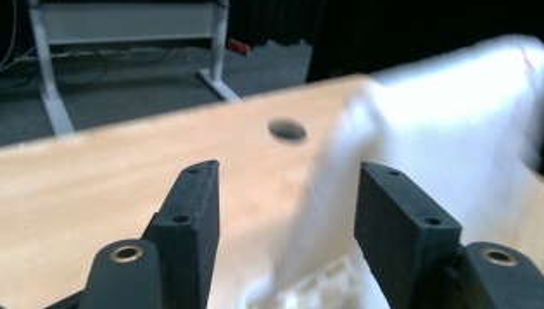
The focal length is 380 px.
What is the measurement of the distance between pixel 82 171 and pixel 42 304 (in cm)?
13.9

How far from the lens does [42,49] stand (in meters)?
1.341

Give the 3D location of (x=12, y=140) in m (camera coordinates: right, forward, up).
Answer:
(-0.912, 1.268, 0.049)

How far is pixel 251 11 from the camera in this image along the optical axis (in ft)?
7.346

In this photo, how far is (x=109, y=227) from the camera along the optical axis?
0.303 m

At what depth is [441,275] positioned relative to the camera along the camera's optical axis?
0.073 meters

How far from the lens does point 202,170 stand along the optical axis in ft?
0.322

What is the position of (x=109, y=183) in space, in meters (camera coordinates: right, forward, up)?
(-0.152, 0.342, -0.028)

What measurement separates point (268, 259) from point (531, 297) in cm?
26.4

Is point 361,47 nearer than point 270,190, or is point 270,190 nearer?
point 270,190

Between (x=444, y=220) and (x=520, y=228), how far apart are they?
0.403 m

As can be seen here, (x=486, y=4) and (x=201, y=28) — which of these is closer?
(x=486, y=4)

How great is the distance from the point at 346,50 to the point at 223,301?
1.359 metres

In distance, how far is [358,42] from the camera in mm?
1433

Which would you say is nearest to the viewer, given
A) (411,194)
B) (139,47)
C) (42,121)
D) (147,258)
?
(147,258)

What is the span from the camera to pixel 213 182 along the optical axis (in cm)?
9.4

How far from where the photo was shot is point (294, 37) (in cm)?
254.2

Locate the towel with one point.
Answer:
(441, 137)
